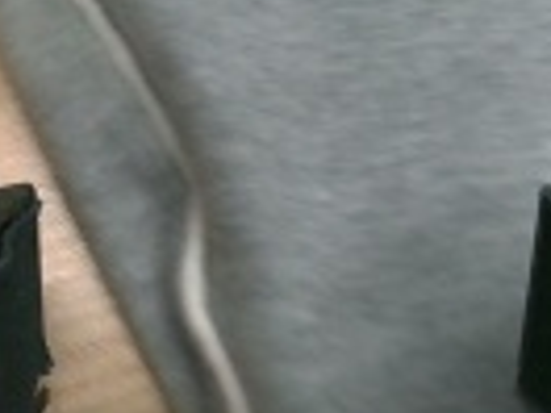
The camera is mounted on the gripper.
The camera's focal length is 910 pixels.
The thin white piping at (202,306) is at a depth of 0.11 m.
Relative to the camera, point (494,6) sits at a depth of 0.14 m.
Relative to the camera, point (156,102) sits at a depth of 0.12 m.
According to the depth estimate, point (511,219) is 0.12 m from the camera.
